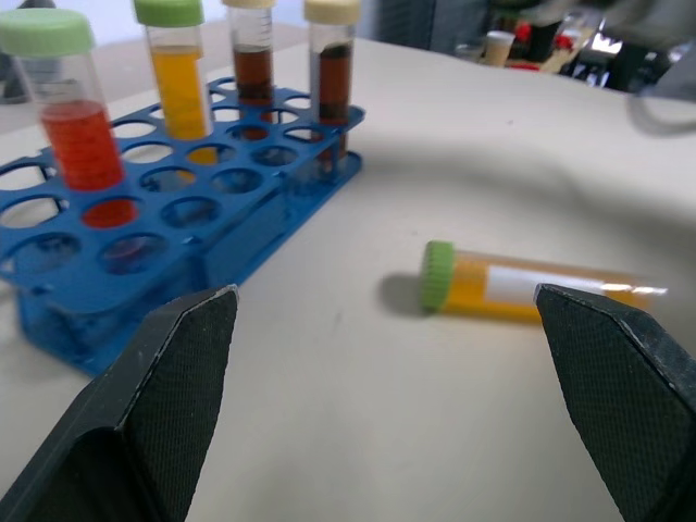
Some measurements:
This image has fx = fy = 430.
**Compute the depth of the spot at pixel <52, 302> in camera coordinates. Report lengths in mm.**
~159 mm

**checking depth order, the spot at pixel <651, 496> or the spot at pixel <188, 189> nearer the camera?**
The spot at pixel <651, 496>

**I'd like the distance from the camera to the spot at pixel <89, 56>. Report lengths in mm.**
~185 mm

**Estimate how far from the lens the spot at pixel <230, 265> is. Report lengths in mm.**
~220 mm

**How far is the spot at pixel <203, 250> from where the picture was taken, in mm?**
~198 mm

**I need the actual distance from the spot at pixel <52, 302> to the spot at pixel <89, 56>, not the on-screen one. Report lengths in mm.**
~108 mm

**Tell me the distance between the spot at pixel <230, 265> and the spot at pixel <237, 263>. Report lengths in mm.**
~6 mm

